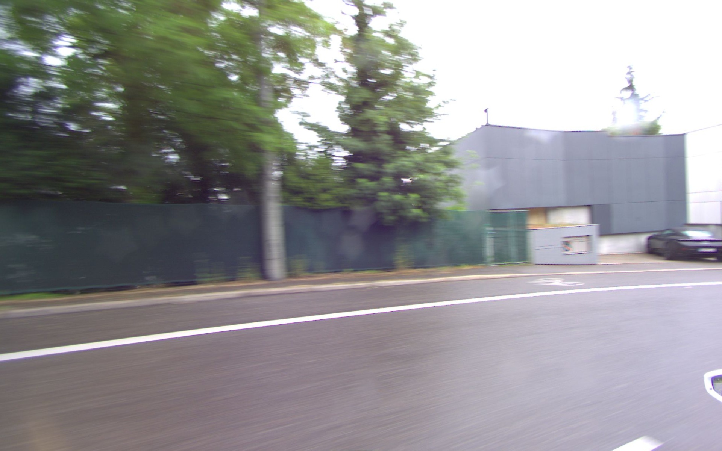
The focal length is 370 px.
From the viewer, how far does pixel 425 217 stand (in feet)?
37.1

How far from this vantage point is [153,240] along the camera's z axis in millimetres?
8048

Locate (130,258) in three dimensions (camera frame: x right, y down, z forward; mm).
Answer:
(-4934, 610, 7834)

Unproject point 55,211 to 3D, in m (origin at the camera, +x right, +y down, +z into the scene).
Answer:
(-5.96, -0.31, 7.15)

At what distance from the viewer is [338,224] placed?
1009cm

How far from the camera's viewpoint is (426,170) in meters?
11.2

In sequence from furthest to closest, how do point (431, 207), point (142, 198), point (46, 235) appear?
point (431, 207)
point (142, 198)
point (46, 235)

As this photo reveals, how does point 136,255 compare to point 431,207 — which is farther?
point 431,207

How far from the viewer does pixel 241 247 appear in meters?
8.91

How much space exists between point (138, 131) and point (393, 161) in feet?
19.8

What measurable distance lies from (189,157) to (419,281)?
897cm

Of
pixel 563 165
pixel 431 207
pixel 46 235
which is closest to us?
pixel 46 235

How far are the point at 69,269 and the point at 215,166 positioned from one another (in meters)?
6.82

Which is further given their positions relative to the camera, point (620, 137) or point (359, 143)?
point (620, 137)

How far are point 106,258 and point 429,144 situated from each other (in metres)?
8.18

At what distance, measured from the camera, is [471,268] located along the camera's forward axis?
1102 cm

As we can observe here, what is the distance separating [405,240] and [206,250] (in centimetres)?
542

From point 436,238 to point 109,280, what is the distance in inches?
334

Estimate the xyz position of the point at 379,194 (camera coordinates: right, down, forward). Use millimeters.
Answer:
(410, -837, 9583)

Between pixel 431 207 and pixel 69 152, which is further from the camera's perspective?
pixel 431 207

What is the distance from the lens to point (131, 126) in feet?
26.5

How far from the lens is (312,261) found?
32.0 feet

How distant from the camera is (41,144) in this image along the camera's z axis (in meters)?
6.93
